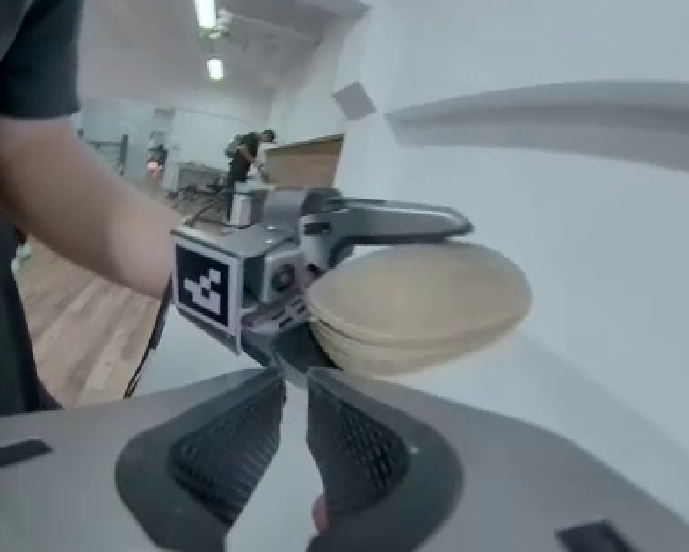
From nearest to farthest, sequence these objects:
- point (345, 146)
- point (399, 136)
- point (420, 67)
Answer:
point (420, 67) → point (399, 136) → point (345, 146)

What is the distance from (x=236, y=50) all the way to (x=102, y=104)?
10.666 ft

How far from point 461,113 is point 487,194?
0.397 meters

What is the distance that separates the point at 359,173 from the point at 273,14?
10.758 feet

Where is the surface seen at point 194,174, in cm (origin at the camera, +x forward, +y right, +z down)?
(482.9, -318.0, -215.0)

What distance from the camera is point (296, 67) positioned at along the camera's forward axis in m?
3.551

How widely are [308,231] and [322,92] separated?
9.503 ft

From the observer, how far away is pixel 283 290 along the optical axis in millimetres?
149

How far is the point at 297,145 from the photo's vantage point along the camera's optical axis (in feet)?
9.928

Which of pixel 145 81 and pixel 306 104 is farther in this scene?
pixel 145 81

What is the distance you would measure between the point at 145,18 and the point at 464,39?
5137 mm

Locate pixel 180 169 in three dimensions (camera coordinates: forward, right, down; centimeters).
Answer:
(467.3, -346.2, -224.9)

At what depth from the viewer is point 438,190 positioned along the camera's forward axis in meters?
1.185

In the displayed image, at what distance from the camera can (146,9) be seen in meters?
2.157

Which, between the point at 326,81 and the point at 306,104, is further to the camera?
the point at 306,104

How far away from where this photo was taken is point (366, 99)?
1.306 metres

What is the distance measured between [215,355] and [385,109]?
1452 mm

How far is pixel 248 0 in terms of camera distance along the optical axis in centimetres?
228.7

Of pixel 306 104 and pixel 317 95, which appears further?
pixel 306 104

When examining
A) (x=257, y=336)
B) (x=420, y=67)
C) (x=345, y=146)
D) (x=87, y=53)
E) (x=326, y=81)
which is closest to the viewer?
(x=257, y=336)

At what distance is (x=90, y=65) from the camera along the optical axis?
114.95 inches

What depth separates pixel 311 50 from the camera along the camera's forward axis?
2.915 meters

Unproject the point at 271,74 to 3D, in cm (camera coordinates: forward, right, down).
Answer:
(442.8, -135.8, -415.8)
